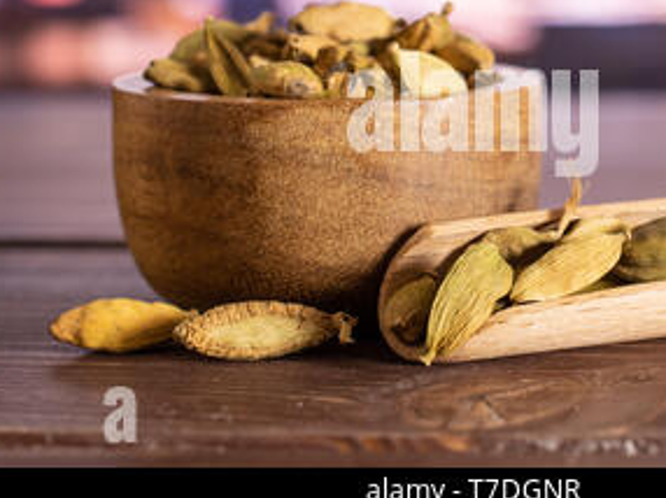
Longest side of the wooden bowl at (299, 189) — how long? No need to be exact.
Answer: 6 cm
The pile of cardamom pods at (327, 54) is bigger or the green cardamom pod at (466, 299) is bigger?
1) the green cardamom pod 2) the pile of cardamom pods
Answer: 2
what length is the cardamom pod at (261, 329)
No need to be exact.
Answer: 2 cm
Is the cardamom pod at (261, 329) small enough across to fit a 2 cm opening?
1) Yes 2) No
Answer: 1
